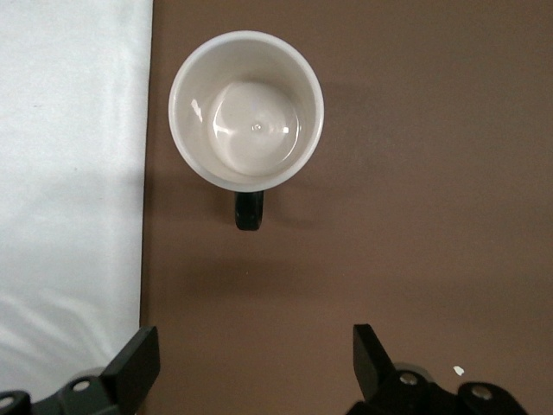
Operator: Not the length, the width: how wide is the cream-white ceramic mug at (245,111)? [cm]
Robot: 9.5cm
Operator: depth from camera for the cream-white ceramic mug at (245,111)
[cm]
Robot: 28.3cm
